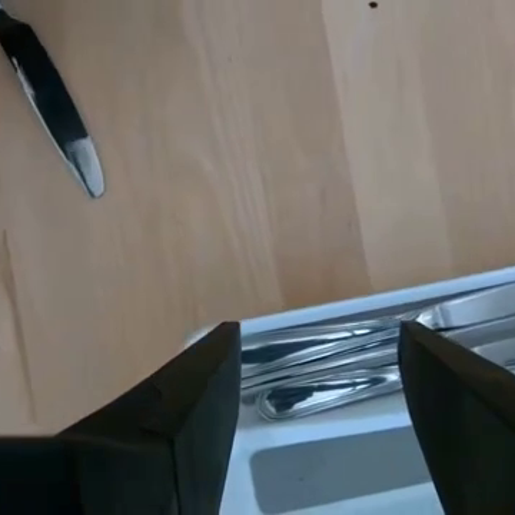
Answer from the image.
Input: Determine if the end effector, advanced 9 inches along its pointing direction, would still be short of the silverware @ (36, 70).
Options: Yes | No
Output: No
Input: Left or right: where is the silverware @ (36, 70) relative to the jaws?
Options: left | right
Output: left
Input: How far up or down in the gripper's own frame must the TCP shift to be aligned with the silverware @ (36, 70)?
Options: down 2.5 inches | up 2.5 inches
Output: up 2.5 inches
